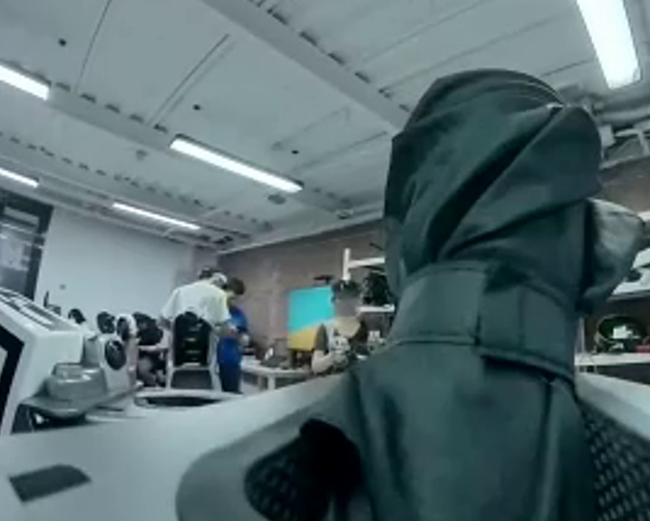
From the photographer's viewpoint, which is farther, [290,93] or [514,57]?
[290,93]

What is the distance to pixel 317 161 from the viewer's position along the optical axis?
153.52 inches

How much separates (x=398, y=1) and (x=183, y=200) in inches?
179.83

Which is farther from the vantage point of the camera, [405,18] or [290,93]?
[290,93]

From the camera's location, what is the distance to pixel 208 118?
3.32 meters

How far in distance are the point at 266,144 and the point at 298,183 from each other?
495 mm

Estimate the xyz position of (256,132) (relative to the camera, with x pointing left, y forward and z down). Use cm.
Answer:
(67.6, 345.7, -115.4)

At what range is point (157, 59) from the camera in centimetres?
256.9

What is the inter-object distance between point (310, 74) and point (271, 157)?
178.5cm

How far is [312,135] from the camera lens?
10.969ft

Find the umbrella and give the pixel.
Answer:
(478, 310)

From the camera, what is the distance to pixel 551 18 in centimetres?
148.7

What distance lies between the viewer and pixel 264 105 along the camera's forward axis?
9.804 ft

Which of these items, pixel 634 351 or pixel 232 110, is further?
pixel 232 110

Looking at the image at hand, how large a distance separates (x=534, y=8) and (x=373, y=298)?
2.71 meters

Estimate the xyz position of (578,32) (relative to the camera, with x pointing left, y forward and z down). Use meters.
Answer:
(-1.388, 1.513, -1.340)

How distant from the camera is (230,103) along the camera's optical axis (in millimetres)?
3022

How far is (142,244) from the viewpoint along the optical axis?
19.794ft
